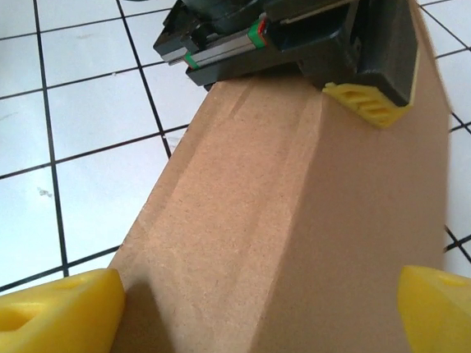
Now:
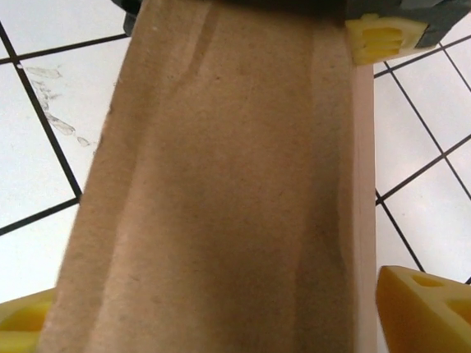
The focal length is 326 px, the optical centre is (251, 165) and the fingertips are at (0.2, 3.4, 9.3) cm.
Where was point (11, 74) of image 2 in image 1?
[159, 141]
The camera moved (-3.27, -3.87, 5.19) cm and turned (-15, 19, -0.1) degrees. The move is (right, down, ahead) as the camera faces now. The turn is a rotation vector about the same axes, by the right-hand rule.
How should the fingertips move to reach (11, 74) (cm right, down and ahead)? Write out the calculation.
In image 1: (159, 141)
Lens distortion: small, but the shift is too small to rely on once the turn is undone
Depth by eye ≈ 19.7 cm
Right of the camera ≈ -14.7 cm
Down from the camera ≈ -5.6 cm
From the fingertips = (right, down, depth) − fingertips = (-14.7, -5.6, 19.7) − (0.2, 3.4, 9.3) = (-14.9, -9.0, 10.4) cm
Between the fingers? no
